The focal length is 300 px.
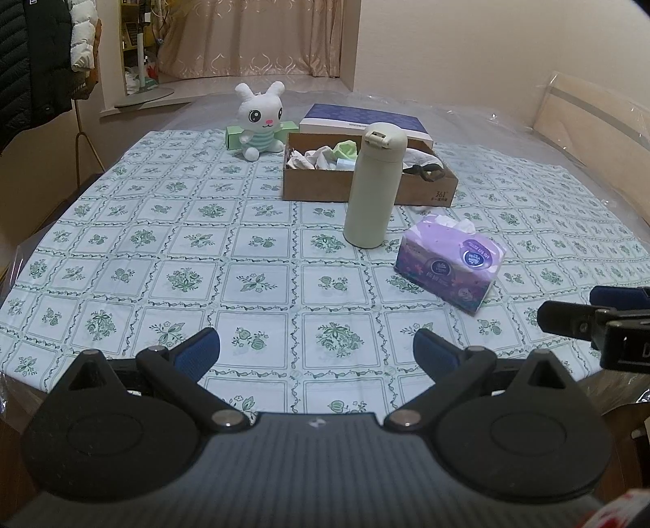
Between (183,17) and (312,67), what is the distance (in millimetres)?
1071

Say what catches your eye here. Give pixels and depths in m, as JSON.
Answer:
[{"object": "green carton", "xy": [235, 135], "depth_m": 0.706}, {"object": "cream bottle", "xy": [374, 187], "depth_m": 0.397}, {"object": "purple soft tissue pack", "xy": [449, 262], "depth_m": 0.352}, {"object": "cardboard box", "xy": [317, 185], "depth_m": 0.525}, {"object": "white plush rabbit", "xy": [261, 121], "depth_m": 0.625}, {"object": "green-patterned cloth", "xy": [162, 243], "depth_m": 0.425}]

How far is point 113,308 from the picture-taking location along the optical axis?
325 millimetres

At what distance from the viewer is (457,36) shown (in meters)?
1.16

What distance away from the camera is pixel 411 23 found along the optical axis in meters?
1.13

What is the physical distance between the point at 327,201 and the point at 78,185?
1.69 m

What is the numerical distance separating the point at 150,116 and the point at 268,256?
4.880 feet

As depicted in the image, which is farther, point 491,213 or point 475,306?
point 491,213

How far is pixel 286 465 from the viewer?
4.6cm

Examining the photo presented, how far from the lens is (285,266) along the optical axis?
411 millimetres

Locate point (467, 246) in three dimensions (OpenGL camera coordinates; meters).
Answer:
(0.190, 0.014, -0.350)

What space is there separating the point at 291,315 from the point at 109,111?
176.4 centimetres

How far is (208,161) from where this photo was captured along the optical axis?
2.181 ft

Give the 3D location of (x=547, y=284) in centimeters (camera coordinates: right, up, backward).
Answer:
(39.7, -4.6, -40.8)

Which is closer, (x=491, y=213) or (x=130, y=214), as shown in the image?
(x=130, y=214)

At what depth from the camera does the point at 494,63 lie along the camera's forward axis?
1.23 meters

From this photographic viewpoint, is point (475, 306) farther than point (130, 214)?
No

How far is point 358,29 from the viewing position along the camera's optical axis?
3.907ft
